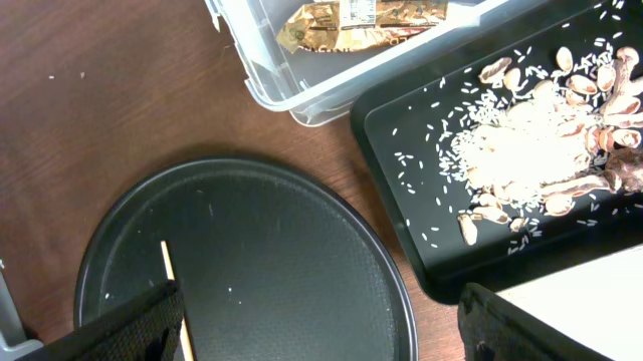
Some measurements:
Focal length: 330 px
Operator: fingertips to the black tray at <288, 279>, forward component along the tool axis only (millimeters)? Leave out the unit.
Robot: 179
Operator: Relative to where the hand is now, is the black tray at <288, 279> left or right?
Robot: left
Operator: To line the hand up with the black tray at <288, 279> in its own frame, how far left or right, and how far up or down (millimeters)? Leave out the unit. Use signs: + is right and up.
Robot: (-30, -151)
